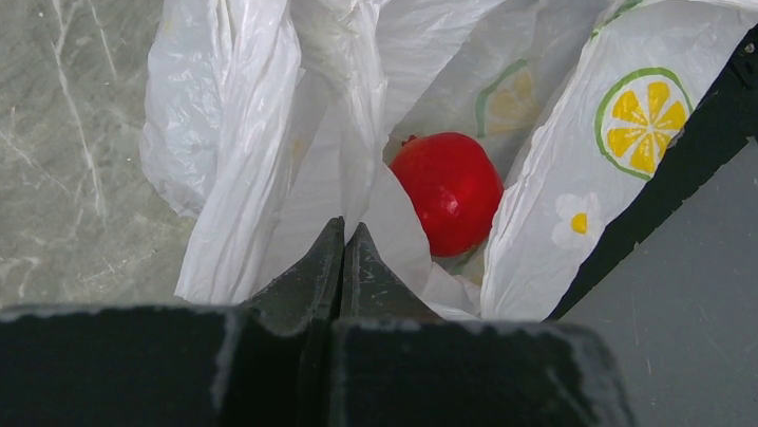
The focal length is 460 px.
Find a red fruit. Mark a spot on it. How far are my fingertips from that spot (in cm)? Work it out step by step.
Where the fingertips would meet: pixel (350, 230), depth ≈ 14.9 cm
Red fruit: pixel (443, 168), depth ≈ 25.9 cm
Forward = object depth - fingertip depth = 25.9 - 14.9 = 11.0 cm
Right of the fingertips ≈ 4.8 cm
Down from the fingertips ≈ -2.2 cm
Distance = √(forward² + right² + down²) = √(11.0² + 4.8² + (-2.2)²) = 12.2 cm
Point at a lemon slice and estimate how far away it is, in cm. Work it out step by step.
Position in the image: (645, 109)
Edges: (612, 162), (669, 70)
Size in pixels = √((669 - 612)² + (162 - 70)²) = 108 px
Physical size ≈ 6.3 cm
Depth = focal length × physical size / size in pixels = 460 × 6.3 / 108 = 26.8 cm
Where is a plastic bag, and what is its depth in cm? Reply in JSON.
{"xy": [549, 25], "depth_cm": 31.4}
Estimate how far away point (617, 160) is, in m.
0.251
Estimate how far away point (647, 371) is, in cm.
34.8
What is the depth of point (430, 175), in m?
0.258
